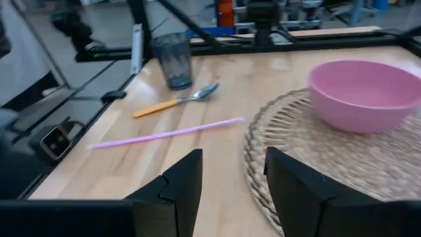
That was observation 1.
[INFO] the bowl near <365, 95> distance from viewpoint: 37.0 centimetres
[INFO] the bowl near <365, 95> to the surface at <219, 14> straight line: 233.3 centimetres
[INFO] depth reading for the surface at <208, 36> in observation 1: 63.8 centimetres
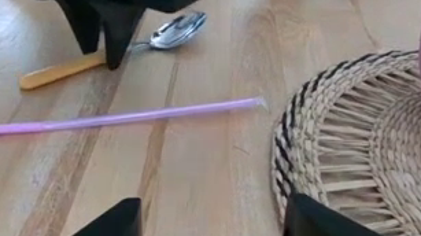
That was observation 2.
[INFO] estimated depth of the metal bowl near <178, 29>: 42.9 centimetres
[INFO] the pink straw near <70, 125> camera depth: 32.3 centimetres
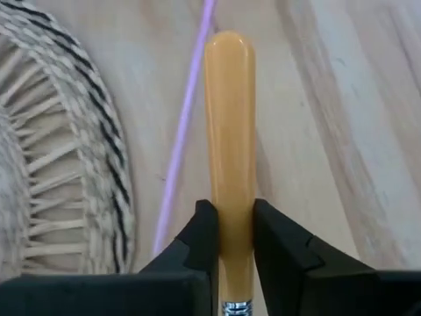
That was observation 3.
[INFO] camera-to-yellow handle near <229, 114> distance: 9.5 centimetres
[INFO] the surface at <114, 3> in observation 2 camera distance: 35.4 centimetres
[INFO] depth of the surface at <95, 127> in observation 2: 32.6 centimetres
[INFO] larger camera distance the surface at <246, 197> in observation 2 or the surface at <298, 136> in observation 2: the surface at <298, 136> in observation 2
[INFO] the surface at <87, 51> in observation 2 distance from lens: 39.8 centimetres
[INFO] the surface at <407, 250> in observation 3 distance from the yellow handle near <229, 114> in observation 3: 15.1 centimetres
